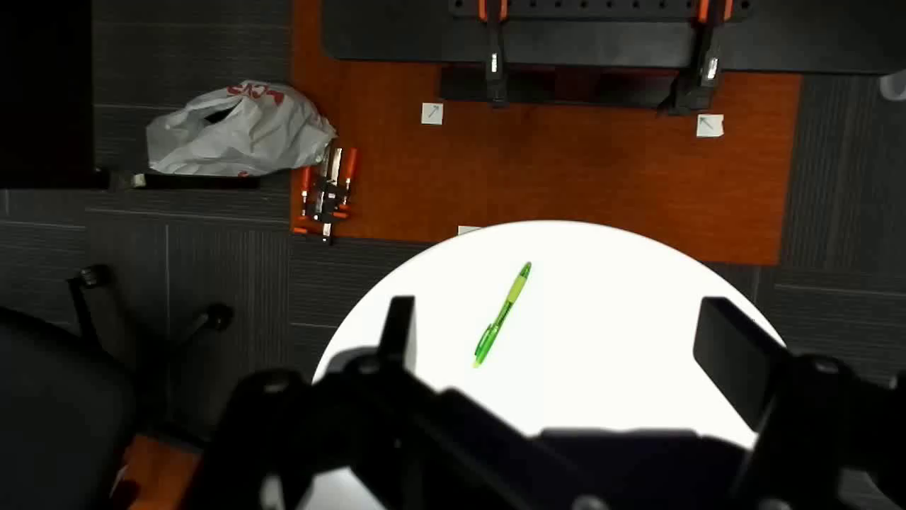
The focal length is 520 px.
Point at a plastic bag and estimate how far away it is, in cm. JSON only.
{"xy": [241, 131], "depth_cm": 108.9}
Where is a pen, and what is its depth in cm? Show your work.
Position in the image: (502, 315)
Opposite edges: (474, 363), (529, 262)
Apparent size = √((529 − 474)² + (363 − 262)²) = 115 px
Actual size ≈ 13.5 cm
Depth = focal length × actual size ÷ apparent size = 520 × 13.5 ÷ 115 = 61.0 cm
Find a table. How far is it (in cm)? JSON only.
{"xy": [601, 283], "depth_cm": 57.5}
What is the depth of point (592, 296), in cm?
57.9
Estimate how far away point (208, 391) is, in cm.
149.6
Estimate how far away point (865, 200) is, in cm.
123.8
